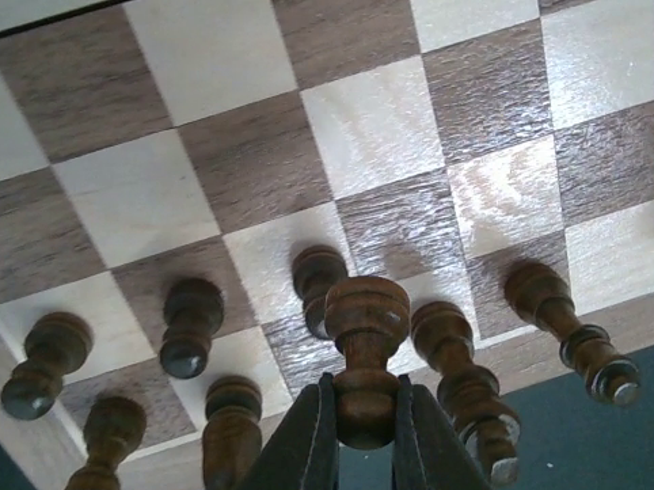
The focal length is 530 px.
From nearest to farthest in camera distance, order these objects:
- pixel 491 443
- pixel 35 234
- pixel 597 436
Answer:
pixel 491 443 < pixel 35 234 < pixel 597 436

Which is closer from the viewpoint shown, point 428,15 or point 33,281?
point 428,15

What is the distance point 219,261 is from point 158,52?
0.177ft

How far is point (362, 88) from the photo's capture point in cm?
12.7

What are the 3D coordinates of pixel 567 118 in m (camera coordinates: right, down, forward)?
(0.064, -0.033, 0.136)

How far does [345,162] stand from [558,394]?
14.0 cm

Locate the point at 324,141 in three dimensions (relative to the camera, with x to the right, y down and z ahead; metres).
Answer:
(0.000, -0.026, 0.132)

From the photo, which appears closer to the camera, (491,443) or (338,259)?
(491,443)

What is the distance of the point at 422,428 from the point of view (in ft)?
0.234

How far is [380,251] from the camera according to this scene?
0.148m

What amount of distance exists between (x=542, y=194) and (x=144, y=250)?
108 millimetres

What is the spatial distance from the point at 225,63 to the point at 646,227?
12.8cm

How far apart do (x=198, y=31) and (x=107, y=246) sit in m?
0.058

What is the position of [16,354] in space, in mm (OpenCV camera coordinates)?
(-84, 30, 150)

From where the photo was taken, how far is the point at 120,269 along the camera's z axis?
142mm

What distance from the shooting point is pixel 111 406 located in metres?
0.157

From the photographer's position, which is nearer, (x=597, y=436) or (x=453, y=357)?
(x=453, y=357)

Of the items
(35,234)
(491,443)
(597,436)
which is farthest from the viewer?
(597,436)

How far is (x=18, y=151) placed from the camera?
127 millimetres

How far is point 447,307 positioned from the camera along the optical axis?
6.09 inches

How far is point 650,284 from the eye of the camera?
162 millimetres

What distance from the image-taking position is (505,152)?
138mm

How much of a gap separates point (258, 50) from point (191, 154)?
0.029m
